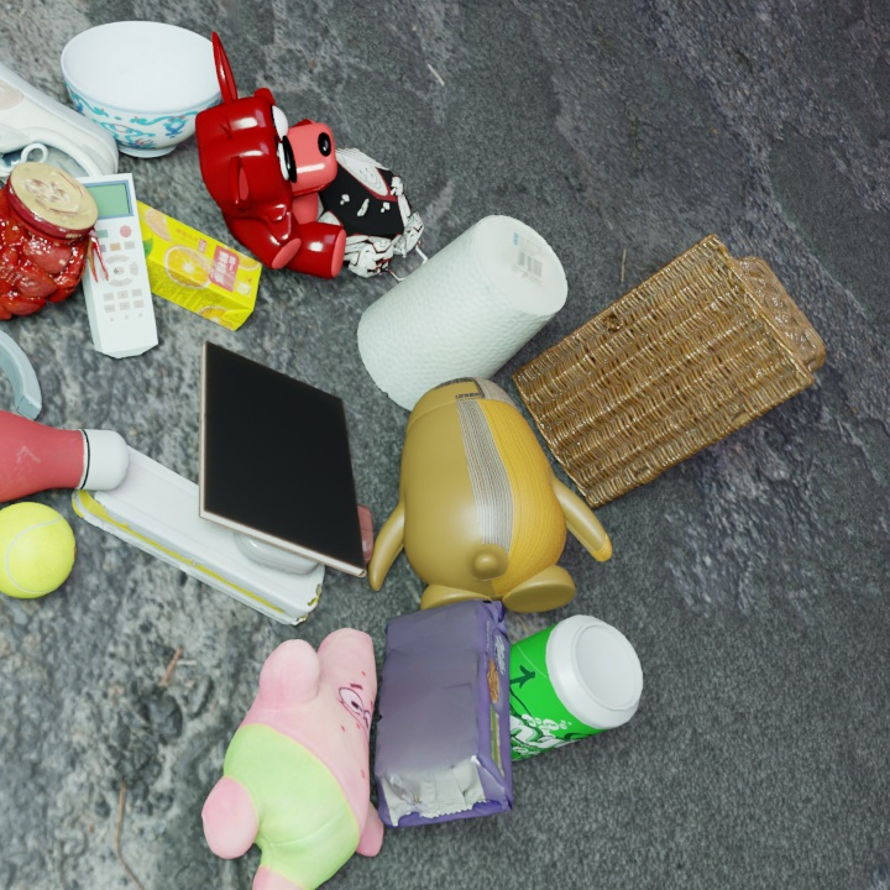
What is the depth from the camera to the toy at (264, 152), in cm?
97.0
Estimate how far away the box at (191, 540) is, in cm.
87.4
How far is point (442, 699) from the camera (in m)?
0.812
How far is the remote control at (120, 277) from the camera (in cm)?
91.3
